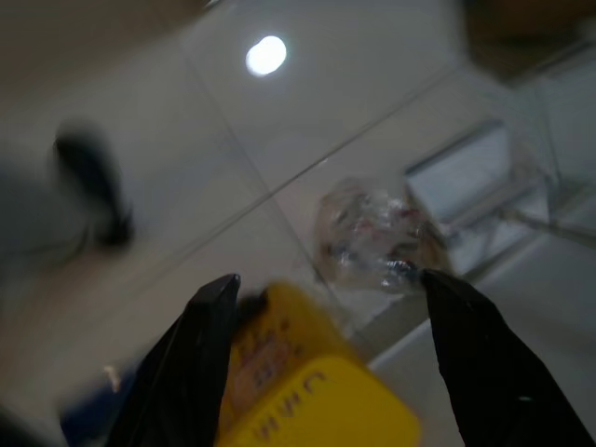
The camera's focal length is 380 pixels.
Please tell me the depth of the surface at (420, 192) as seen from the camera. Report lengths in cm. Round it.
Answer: 75 centimeters
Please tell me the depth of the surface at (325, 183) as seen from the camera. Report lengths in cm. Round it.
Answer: 71 centimeters
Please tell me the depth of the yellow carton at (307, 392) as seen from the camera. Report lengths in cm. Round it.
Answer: 45 centimeters
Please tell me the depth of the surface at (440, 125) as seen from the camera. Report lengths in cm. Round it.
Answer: 79 centimeters
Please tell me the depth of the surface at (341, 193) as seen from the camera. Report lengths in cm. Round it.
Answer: 72 centimeters
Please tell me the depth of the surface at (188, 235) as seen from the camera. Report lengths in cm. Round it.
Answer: 66 centimeters
